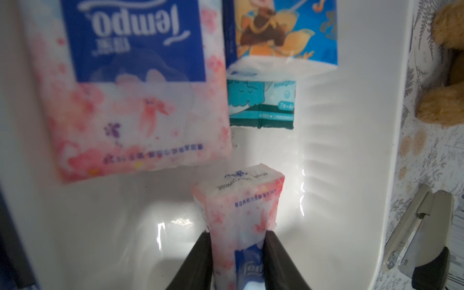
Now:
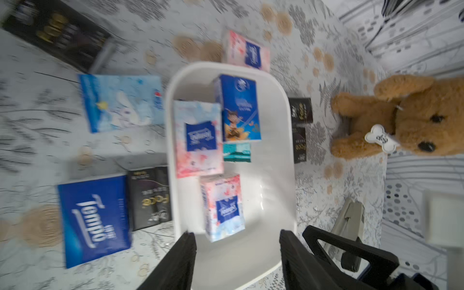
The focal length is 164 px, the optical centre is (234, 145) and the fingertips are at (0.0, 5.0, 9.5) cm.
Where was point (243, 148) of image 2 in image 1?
[280, 95]
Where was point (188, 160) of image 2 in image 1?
[91, 119]
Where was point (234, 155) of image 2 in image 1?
[259, 112]
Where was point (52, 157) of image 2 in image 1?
out of view
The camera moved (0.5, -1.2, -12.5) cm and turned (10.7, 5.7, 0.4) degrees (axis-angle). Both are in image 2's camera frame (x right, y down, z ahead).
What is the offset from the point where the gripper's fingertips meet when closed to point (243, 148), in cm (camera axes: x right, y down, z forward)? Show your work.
Same point in image 1: (280, 95)
Lens distortion: small, but non-square pixels can throw off triangulation
Depth by eye ≈ 22.9 cm
Right of the camera = (x - centre x) × depth / focal length = (243 - 234) × 22.9 / 164 = 1.3 cm
Down from the camera = (y - centre y) × depth / focal length = (148 - 145) × 22.9 / 164 = 0.4 cm
From the fingertips = (right, down, depth) - fingertips = (1.3, 0.4, 22.9) - (0.0, 5.0, 9.5) = (1.3, -4.6, 13.4) cm
Would the fingertips close on that exact spot? no
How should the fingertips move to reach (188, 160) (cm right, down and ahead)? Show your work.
Same point in image 1: (91, 119)
Lens distortion: small
With the camera's turn undone = (91, 119) rotated by (-10.7, -5.7, -0.4) degrees = (61, 150)
Disparity in x = 61 - 188 = -127 px
Pixels from centre = 61 - 234 = -173 px
Depth = (focal length × move right - pixels from centre × move ahead) / disparity = (164 × 0.5 - (-173) × (-12.5)) / (-127) = (82 - 2162.5) / (-127) = -2080.5 / (-127) = 16.4 cm
Right of the camera = (x - centre x) × depth / focal length = (188 - 234) × 16.4 / 164 = -4.6 cm
Down from the camera = (y - centre y) × depth / focal length = (160 - 145) × 16.4 / 164 = 1.5 cm
From the fingertips = (right, down, depth) - fingertips = (-4.6, 1.5, 16.4) - (0.0, 5.0, 9.5) = (-4.6, -3.5, 6.9) cm
Would the fingertips close on that exact spot? no
